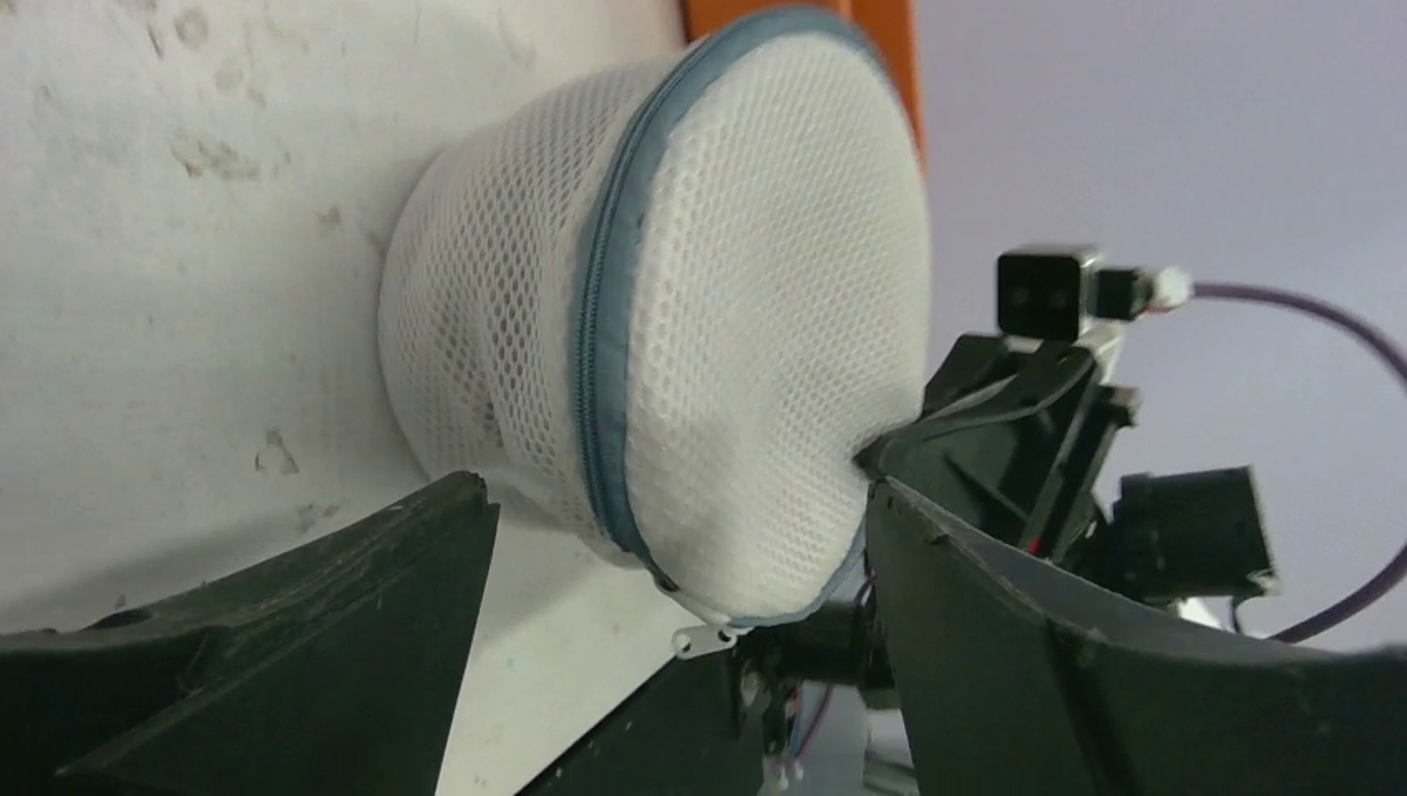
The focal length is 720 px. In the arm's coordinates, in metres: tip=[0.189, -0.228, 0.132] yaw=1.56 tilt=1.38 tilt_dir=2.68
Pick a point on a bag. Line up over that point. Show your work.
Bag: at (657, 286)
Where the gripper would land: (285, 498)
Gap right in the picture: about -0.006 m (measured in the arm's xy plane; from this camera angle, the point appears right of the landing spot)
Gap up in the picture: about 0.043 m
Picture right, in the arm's axes = (cos(yaw), sin(yaw)) = (cos(1.56), sin(1.56)) = (0.011, 1.000)
Picture up, in the arm's axes = (-sin(yaw), cos(yaw)) = (-1.000, 0.011)
Move = gap right * picture right + gap up * picture up = -0.006 * (0.011, 1.000) + 0.043 * (-1.000, 0.011) = (-0.043, -0.006) m
New position = tip + move = (0.189, -0.228) + (-0.043, -0.006) = (0.146, -0.234) m
Distance to move = sqrt((-0.043)^2 + (-0.006)^2) = 0.043 m
Already lined up (within 0.02 m)? 0.043 >= 0.02, so no
